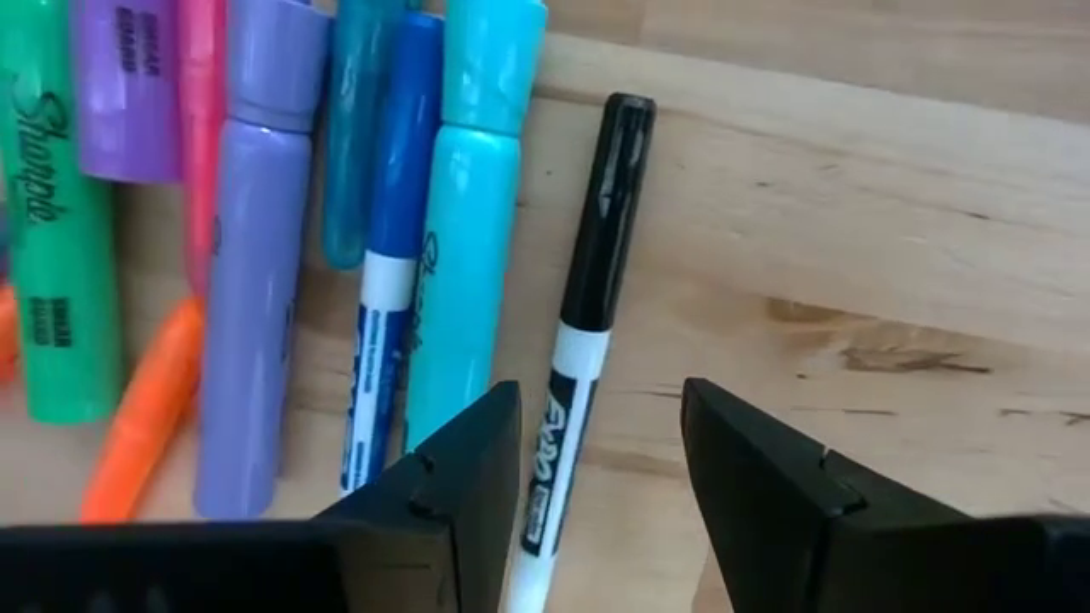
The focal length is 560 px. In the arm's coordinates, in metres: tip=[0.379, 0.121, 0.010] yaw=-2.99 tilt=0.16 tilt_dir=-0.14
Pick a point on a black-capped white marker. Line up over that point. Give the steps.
Black-capped white marker: at (579, 324)
Going straight down, the gripper lands at: (615, 359)
Offset right in the picture ≈ -0.007 m
Offset up in the picture ≈ 0.011 m
Picture right, in the arm's axes = (cos(yaw), sin(yaw)) = (cos(-2.99), sin(-2.99)) = (-0.989, -0.151)
Picture up, in the arm's axes = (-sin(yaw), cos(yaw)) = (0.151, -0.989)
Move = offset right × picture right + offset up × picture up = -0.007 × (-0.989, -0.151) + 0.011 × (0.151, -0.989) = (0.009, -0.010) m
Target = tip + move = (0.379, 0.121) + (0.009, -0.010) = (0.388, 0.111) m
Length of the move = √(0.009² + (-0.010)²) = 0.013 m
Lined up to begin with (within 0.02 m)? 0.013 < 0.02, so yes
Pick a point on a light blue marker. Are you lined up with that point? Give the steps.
Light blue marker: at (469, 222)
Going straight down, the gripper lands at: (615, 359)
Offset right in the picture ≈ -0.028 m
Offset up in the picture ≈ 0.034 m
Picture right, in the arm's axes = (cos(yaw), sin(yaw)) = (cos(-2.99), sin(-2.99)) = (-0.989, -0.151)
Picture up, in the arm's axes = (-sin(yaw), cos(yaw)) = (0.151, -0.989)
Move = offset right × picture right + offset up × picture up = -0.028 × (-0.989, -0.151) + 0.034 × (0.151, -0.989) = (0.033, -0.029) m
Target = tip + move = (0.379, 0.121) + (0.033, -0.029) = (0.412, 0.092) m
Length of the move = √(0.033² + (-0.029)²) = 0.044 m
Lined up (within 0.02 m)? 0.044 ≥ 0.02, so no
